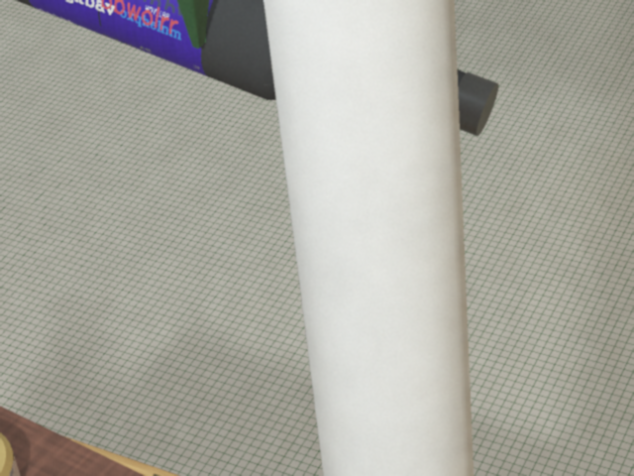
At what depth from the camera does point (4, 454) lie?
102.9cm

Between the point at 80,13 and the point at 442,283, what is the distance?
1.231ft

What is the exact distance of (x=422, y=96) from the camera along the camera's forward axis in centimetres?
47.1

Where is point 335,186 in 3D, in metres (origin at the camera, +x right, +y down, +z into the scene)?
(0.006, -0.017, 0.487)

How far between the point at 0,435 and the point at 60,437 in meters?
0.054

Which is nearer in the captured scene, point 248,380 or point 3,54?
point 248,380

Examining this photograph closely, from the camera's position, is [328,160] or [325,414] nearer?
[328,160]

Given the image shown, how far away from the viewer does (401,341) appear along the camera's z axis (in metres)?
0.524

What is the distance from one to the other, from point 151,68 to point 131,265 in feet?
2.043

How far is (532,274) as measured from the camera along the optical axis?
247.4cm

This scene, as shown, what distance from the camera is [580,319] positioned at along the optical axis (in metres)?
2.380

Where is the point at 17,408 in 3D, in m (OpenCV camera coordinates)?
(-0.466, 0.264, 2.328)

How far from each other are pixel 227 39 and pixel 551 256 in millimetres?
1777

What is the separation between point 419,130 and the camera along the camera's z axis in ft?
1.563

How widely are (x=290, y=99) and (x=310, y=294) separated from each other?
3.21 inches

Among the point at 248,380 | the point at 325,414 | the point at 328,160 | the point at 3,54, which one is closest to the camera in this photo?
the point at 328,160

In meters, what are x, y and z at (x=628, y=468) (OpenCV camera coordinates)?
(0.444, 0.328, 2.133)

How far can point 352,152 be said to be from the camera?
0.477m

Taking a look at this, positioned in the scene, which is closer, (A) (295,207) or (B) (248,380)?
(A) (295,207)

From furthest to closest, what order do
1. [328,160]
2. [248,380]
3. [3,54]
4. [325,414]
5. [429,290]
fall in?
[3,54] > [248,380] > [325,414] > [429,290] > [328,160]

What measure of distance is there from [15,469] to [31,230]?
167.6cm

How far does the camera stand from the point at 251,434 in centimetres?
224.4

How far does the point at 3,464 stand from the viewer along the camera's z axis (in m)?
1.022
